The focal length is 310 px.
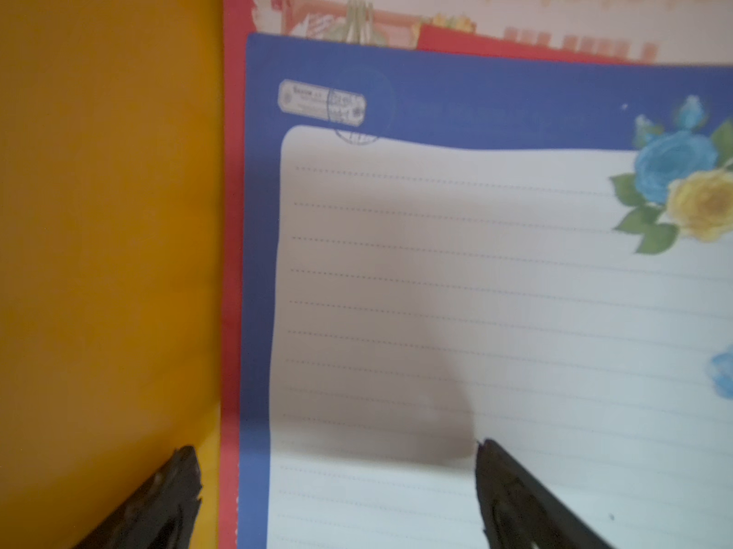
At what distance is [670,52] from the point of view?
0.08 m

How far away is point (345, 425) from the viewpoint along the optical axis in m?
0.10

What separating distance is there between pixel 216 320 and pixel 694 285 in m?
0.14

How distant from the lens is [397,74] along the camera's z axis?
8.5 centimetres

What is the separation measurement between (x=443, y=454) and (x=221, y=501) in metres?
0.08

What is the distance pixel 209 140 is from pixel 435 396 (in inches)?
3.88

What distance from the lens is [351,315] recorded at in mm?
97

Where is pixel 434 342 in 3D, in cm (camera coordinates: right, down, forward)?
(2.1, 2.0, 9.8)

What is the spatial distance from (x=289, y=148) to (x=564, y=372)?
0.10 metres

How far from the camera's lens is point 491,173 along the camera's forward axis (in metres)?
0.09

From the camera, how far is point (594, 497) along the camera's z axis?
10.5cm

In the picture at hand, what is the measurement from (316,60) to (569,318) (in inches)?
3.91

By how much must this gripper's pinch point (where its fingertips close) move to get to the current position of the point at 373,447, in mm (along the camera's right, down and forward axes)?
(11, 3, 10)

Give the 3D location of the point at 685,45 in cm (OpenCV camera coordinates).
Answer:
(7.6, -5.2, 8.3)

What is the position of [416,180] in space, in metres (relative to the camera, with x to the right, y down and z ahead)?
(0.014, -0.025, 0.090)

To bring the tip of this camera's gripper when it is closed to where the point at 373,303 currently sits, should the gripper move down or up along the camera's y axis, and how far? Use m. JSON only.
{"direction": "up", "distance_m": 0.044}

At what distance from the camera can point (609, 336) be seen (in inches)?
3.78

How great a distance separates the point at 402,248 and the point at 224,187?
0.06 meters

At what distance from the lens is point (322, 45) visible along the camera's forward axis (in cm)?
8.4

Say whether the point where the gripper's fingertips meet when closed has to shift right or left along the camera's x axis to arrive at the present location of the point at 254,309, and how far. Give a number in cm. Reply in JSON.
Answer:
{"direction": "left", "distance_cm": 2.7}

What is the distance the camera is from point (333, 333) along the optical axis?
3.86 inches

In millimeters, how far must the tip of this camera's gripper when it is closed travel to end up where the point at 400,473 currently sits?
26
